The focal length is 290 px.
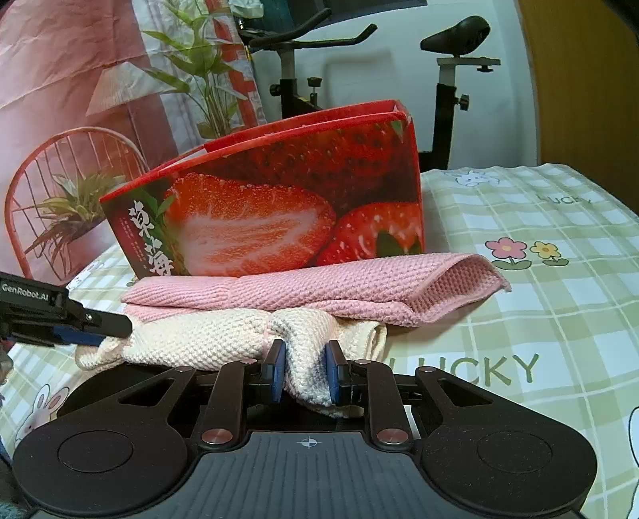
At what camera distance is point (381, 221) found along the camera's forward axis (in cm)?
19.5

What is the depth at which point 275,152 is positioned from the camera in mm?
184

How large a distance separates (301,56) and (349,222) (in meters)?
1.349

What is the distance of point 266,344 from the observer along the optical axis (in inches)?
5.93

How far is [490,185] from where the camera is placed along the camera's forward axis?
34.3cm

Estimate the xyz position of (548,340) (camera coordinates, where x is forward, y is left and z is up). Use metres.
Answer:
(0.136, -0.149, -0.038)

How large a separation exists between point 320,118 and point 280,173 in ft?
0.737

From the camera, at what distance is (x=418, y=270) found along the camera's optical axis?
17.8 centimetres

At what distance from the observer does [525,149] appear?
73.8 cm

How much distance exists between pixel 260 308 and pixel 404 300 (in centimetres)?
10.0

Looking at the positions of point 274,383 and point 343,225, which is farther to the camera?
point 343,225

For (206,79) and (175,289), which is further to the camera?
(206,79)

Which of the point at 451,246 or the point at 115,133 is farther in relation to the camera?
the point at 115,133

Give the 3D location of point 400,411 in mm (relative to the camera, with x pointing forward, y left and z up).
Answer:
(66, -23, -32)

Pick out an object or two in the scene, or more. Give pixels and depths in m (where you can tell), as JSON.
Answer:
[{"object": "cream waffle-weave cloth", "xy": [208, 343], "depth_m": 0.156}, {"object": "pink waffle-weave cloth", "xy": [320, 284], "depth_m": 0.196}, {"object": "red wire chair", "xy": [55, 190]}, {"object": "exercise bike", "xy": [447, 80], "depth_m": 0.679}, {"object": "counter", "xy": [539, 311], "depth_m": 0.155}, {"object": "open red strawberry box", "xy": [280, 208], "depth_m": 0.209}]

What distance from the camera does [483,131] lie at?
3.018ft

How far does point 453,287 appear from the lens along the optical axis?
0.591 ft

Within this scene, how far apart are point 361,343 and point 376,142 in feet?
0.384
